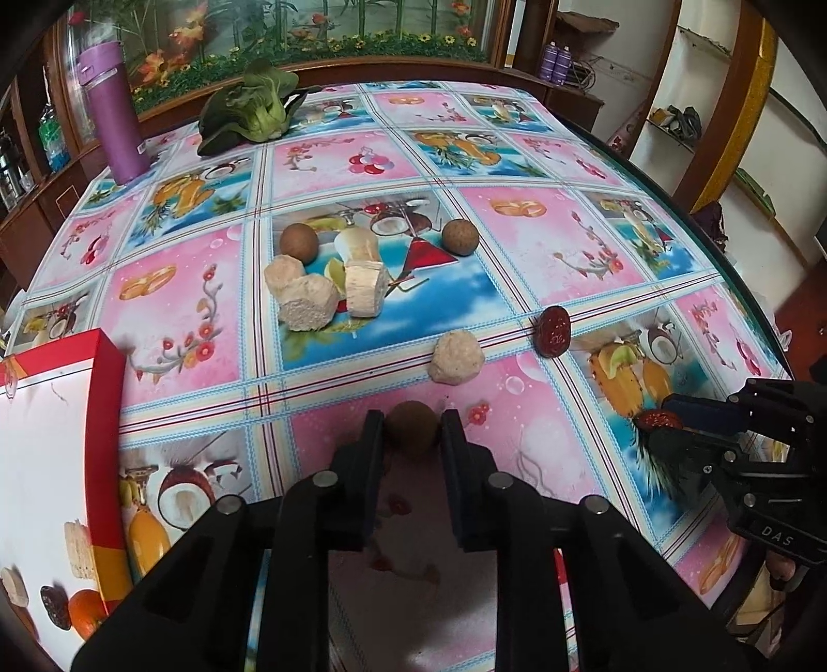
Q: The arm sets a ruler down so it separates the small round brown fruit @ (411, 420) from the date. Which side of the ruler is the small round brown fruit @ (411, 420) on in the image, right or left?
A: left
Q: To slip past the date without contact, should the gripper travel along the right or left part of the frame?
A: left
